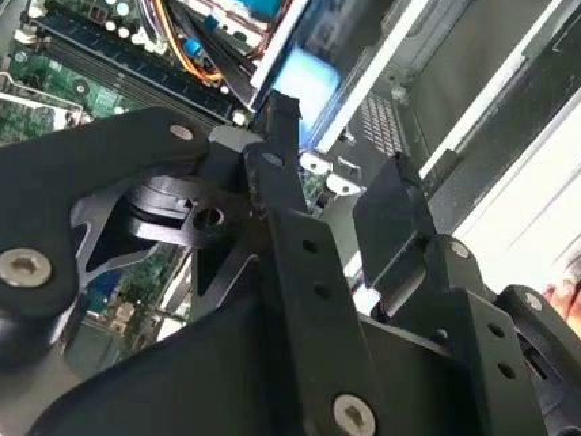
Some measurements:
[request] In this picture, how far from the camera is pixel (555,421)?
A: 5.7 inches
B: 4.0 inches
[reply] B
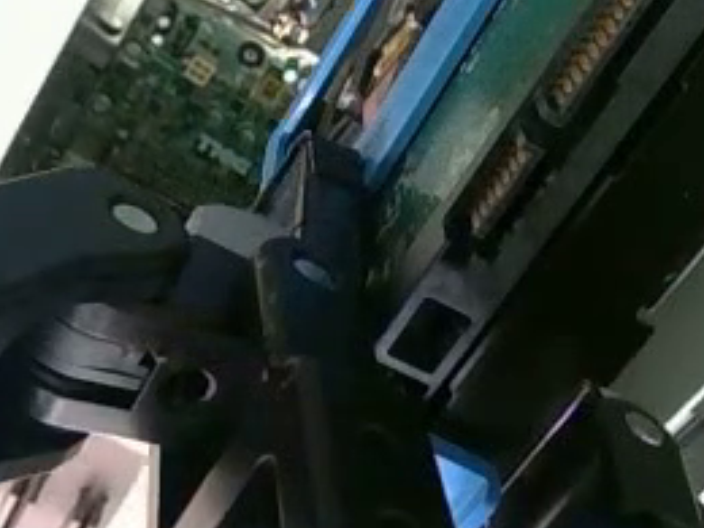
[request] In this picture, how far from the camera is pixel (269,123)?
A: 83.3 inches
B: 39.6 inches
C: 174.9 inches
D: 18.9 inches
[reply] D
